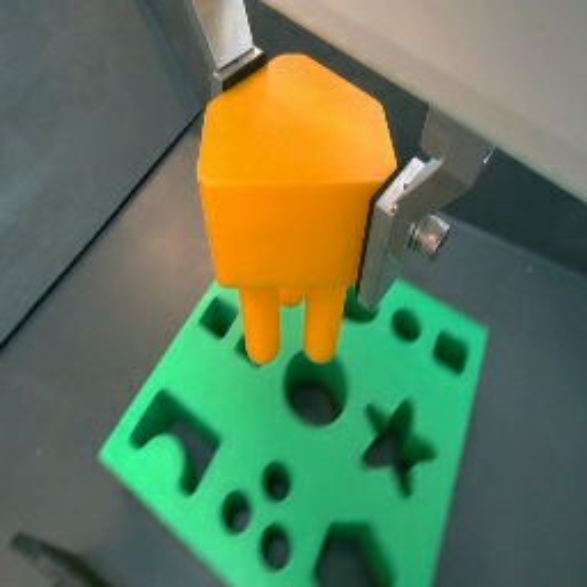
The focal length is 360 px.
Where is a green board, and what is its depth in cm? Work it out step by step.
Position in the image: (292, 471)
Edge pixels: (113, 434), (464, 434)
Size in pixels = 464 - 113 = 351 px
Real size ~ 26.3 cm
Depth = focal length * real size / size in pixels = 360 * 26.3 / 351 = 27.0 cm
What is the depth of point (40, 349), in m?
0.35
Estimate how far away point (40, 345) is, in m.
0.36
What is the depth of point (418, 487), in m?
0.25
